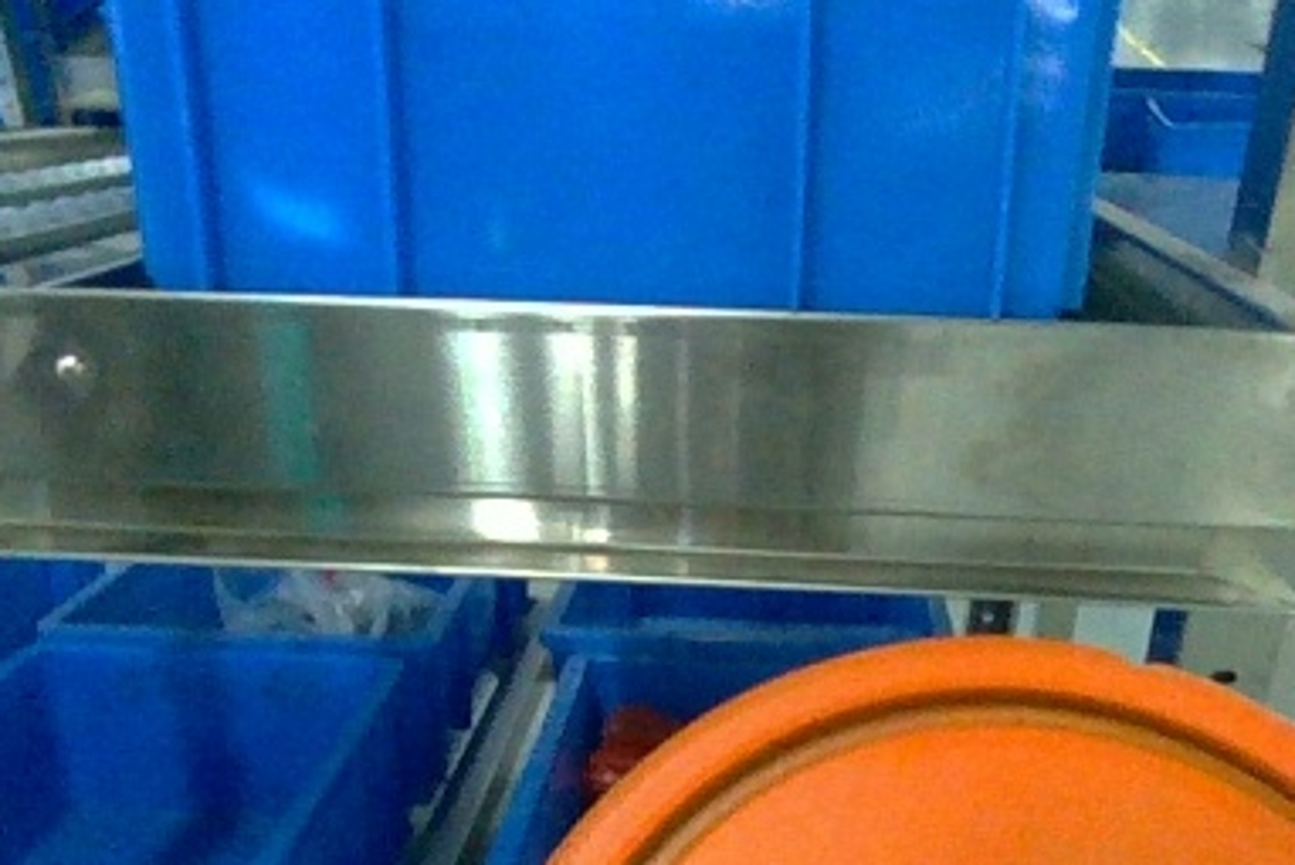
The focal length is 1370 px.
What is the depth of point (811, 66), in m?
0.42
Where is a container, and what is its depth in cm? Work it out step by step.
Pixel: (652, 35)
Opposite edges: (111, 25), (1111, 46)
Apparent size = sqrt((1111 - 111)^2 + (46 - 25)^2) = 1000 px
True size ≈ 31.7 cm
Depth = focal length * true size / apparent size = 1370 * 31.7 / 1000 = 43.4 cm
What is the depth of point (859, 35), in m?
0.42
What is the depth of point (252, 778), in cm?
116.1
